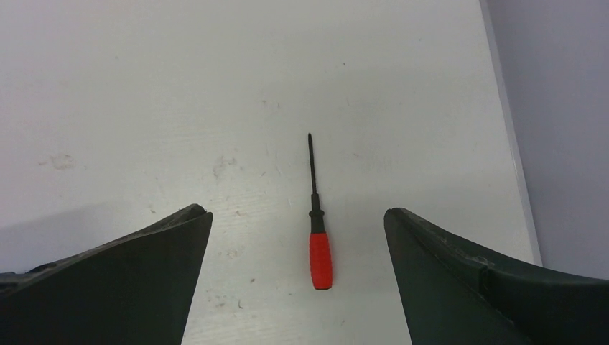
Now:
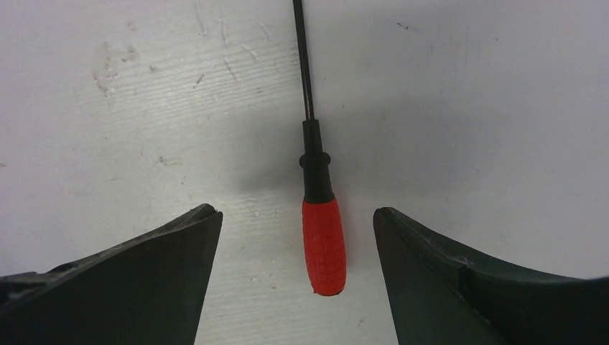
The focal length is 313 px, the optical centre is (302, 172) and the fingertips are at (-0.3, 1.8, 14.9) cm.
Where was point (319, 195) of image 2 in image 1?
[319, 228]
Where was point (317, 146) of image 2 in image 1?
[318, 206]
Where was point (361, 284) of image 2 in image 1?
[341, 293]
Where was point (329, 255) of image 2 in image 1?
[324, 262]
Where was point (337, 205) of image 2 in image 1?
[328, 240]
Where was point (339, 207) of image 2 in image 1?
[328, 241]
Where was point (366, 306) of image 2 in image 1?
[345, 309]
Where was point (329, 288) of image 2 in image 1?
[323, 283]
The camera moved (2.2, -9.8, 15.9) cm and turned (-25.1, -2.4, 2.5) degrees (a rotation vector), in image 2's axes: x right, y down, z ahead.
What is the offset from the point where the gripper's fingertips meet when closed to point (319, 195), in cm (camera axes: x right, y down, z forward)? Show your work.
Same point in image 1: (319, 228)
Lens distortion: small
With the camera's turn undone = (319, 228) rotated by (25.1, 2.4, -2.5) degrees = (332, 87)
Parallax in y = 87 − 195 = -108 px
Pixels from centre = 87 − 172 = -85 px
Depth = (focal length × move down − pixels from centre × move ahead) ÷ parallax = (313 × (-9.8) − (-85) × 15.9) ÷ (-108) = (-3067.4 − (-1351.5)) ÷ (-108) = -1715.9 ÷ (-108) = 15.9 cm
Right of the camera = (x − centre x) × depth ÷ focal length = (319 − 302) × 15.9 ÷ 313 = 0.9 cm
Down from the camera = (y − centre y) × depth ÷ focal length = (195 − 172) × 15.9 ÷ 313 = 1.2 cm
From the fingertips = (right, down, depth) − fingertips = (0.9, 1.2, 15.9) − (-0.3, 1.8, 14.9) = (1.2, -0.6, 1.0) cm
Would the fingertips close on that exact spot? maybe
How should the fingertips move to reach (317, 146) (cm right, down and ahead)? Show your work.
Same point in image 1: (318, 206)
Lens distortion: small
With the camera's turn undone = (318, 206) rotated by (25.1, 2.4, -2.5) degrees = (331, 64)
Parallax in y = 64 − 146 = -82 px
Pixels from centre = 64 − 172 = -108 px
Depth = (focal length × move down − pixels from centre × move ahead) ÷ parallax = (313 × (-9.8) − (-108) × 15.9) ÷ (-82) = (-3067.4 − (-1717.2)) ÷ (-82) = -1350.2 ÷ (-82) = 16.5 cm
Right of the camera = (x − centre x) × depth ÷ focal length = (317 − 302) × 16.5 ÷ 313 = 0.8 cm
Down from the camera = (y − centre y) × depth ÷ focal length = (146 − 172) × 16.5 ÷ 313 = -1.4 cm
From the fingertips = (right, down, depth) − fingertips = (0.8, -1.4, 16.5) − (-0.3, 1.8, 14.9) = (1.1, -3.2, 1.6) cm
Would the fingertips close on that exact spot? no
